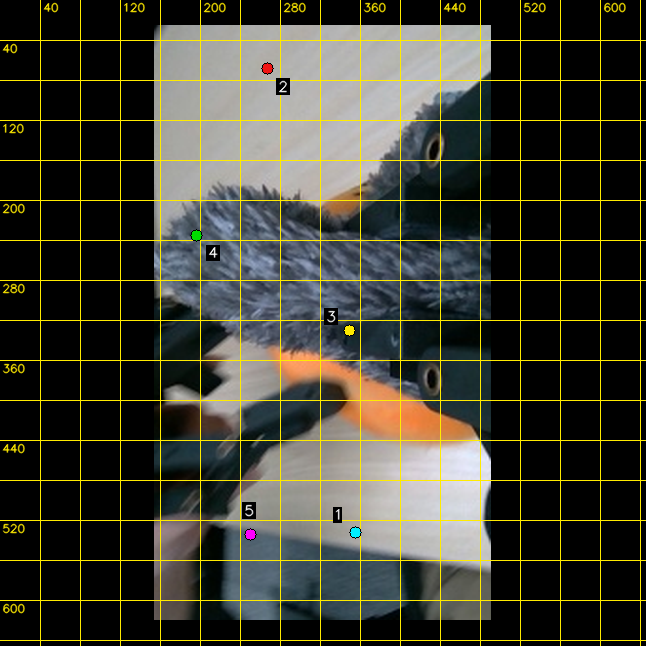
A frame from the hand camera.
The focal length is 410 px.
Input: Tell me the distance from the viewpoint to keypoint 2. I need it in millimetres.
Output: 374 millimetres.
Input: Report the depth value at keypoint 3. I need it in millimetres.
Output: Its depth is about 88 millimetres.
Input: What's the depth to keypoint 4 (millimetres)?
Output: About 90 millimetres from the camera.
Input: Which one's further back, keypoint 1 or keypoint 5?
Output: It would be keypoint 5.
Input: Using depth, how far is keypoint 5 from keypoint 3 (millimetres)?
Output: Approximately 1593 millimetres.
